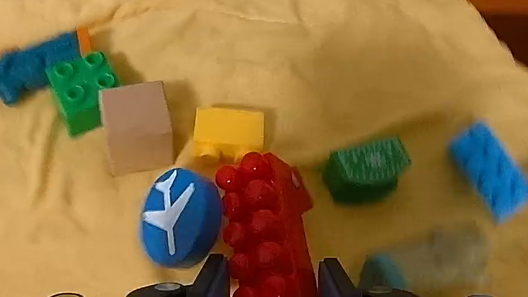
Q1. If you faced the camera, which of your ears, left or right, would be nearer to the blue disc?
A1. right

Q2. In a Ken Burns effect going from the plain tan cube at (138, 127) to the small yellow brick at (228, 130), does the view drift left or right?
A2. right

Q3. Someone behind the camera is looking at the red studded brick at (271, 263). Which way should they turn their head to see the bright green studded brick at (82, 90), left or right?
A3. left

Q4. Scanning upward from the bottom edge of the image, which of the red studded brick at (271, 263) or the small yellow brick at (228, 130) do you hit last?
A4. the small yellow brick

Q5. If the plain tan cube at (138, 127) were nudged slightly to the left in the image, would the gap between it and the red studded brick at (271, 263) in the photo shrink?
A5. no

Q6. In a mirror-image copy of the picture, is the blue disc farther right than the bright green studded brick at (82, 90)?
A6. no

